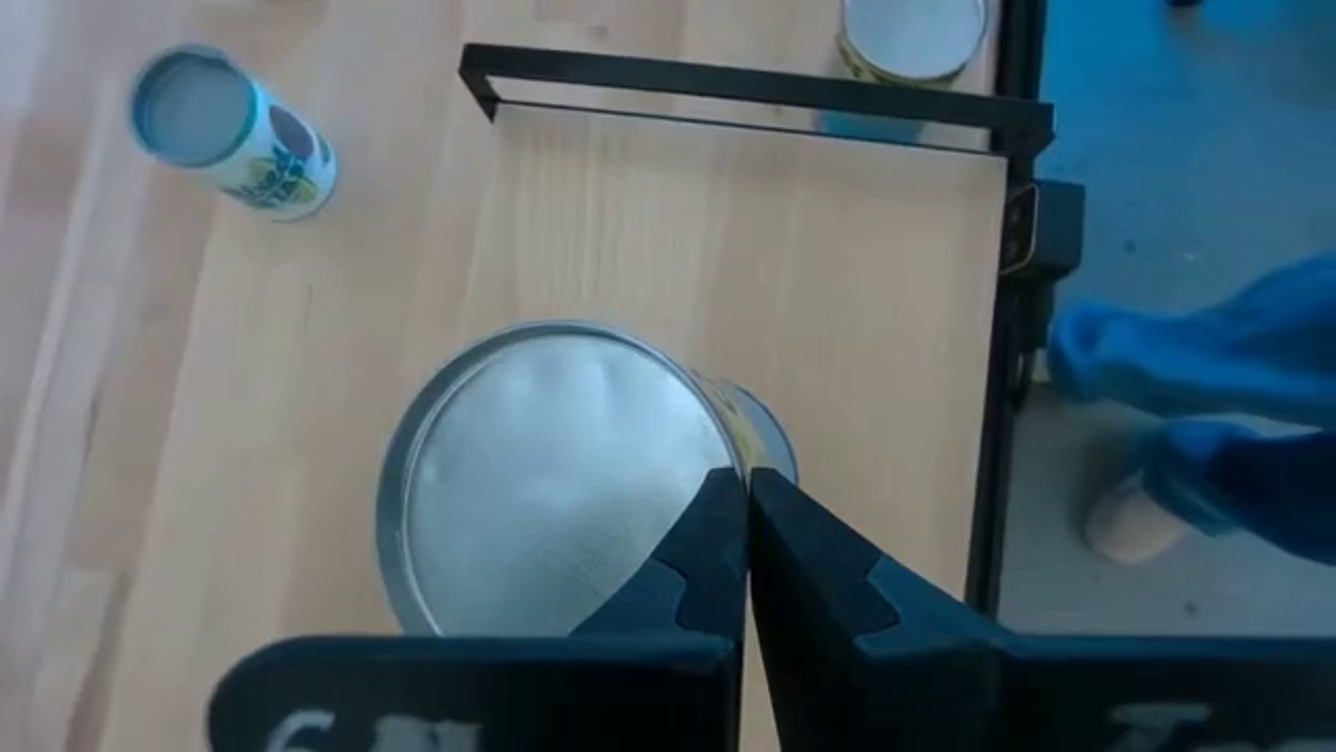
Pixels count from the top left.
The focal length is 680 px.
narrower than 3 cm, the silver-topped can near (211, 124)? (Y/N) N.
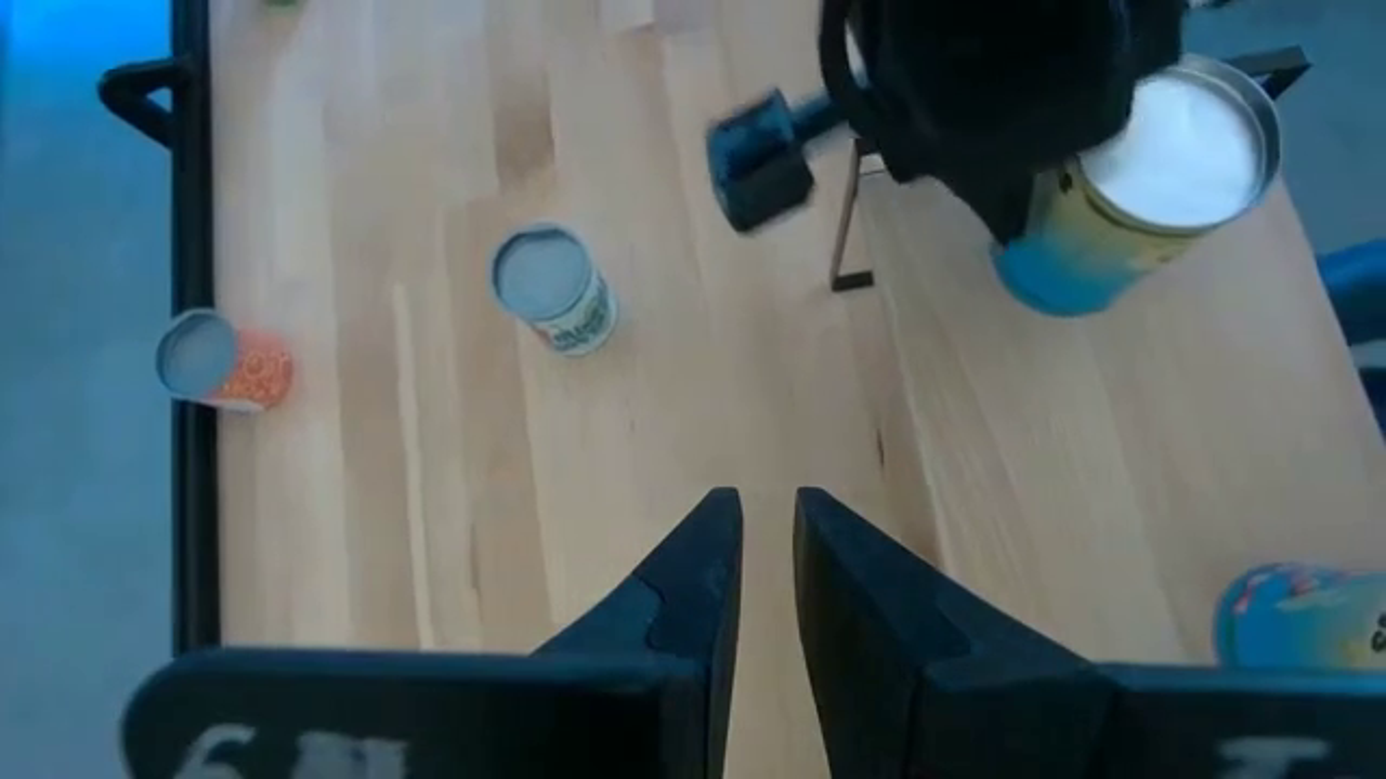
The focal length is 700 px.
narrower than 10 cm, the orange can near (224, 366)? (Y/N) Y.
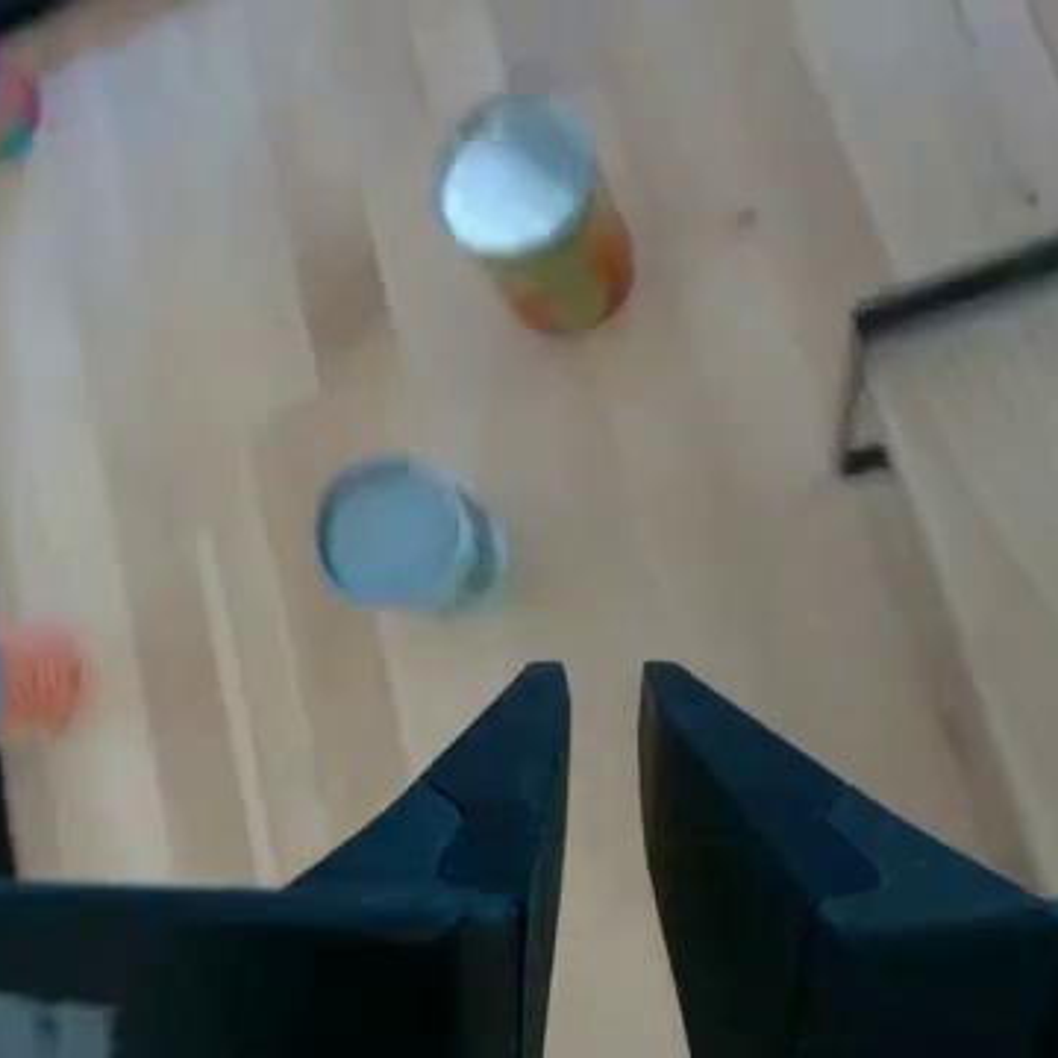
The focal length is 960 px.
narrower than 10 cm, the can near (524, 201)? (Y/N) Y.
